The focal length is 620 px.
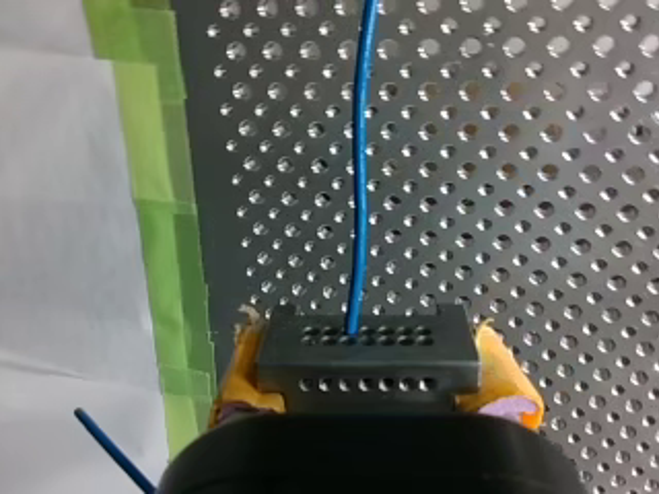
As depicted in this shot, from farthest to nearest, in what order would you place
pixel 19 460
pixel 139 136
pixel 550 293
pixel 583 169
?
pixel 19 460 > pixel 139 136 > pixel 550 293 > pixel 583 169

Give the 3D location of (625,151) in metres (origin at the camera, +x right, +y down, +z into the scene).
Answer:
(0.144, -0.047, 0.298)

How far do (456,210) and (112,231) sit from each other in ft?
0.718

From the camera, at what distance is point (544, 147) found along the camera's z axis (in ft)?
1.008

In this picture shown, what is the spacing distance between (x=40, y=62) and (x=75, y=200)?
0.085 meters

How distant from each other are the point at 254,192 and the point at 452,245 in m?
0.118

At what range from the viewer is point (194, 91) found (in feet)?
1.126

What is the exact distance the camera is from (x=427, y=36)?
0.300 m

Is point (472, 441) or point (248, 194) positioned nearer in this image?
point (472, 441)

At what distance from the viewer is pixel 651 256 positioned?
0.317 meters

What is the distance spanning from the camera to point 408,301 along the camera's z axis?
36.6 centimetres

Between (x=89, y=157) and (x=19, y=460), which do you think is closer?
(x=89, y=157)

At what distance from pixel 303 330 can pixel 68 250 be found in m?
0.346

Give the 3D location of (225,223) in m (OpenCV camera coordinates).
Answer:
(-0.062, -0.014, 0.375)

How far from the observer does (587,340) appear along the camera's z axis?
34.7cm

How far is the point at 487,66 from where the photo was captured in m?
0.300

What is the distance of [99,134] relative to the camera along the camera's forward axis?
37.3 centimetres
